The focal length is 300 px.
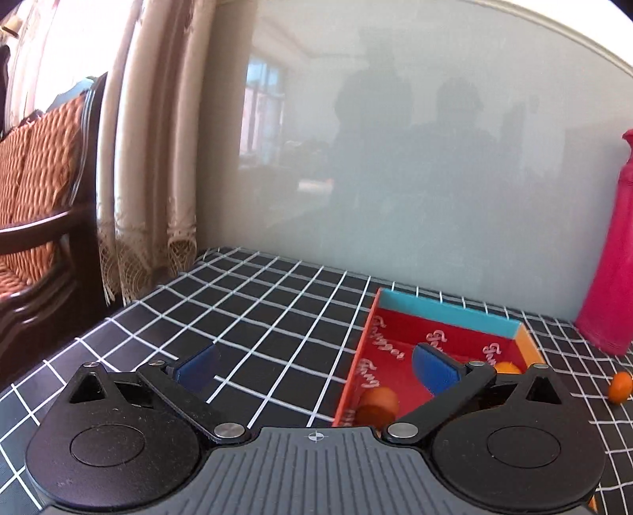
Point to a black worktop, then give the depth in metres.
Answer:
(245, 317), 0.318 metres

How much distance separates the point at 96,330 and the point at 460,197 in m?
0.526

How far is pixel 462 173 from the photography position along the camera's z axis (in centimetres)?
41.2

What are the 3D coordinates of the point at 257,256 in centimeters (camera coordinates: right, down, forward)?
(-9.9, -2.7, 49.0)

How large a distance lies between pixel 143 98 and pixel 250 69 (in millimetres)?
202

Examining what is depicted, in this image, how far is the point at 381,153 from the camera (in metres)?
0.442

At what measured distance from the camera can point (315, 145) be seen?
1.532 ft

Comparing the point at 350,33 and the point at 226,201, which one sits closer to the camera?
the point at 350,33

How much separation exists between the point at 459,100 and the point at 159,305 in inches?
20.48

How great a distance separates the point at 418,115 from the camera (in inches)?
15.84

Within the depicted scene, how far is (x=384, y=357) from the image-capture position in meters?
0.278

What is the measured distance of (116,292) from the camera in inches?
19.30

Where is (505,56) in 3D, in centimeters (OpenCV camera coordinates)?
(31.2, -35.8, 31.3)

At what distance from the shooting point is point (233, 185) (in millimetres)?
535

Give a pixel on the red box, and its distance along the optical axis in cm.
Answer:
(447, 313), 28.0 cm

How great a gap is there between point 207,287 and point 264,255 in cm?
15.0

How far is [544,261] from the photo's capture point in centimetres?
40.4

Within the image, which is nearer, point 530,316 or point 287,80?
point 530,316

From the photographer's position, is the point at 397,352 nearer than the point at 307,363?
No
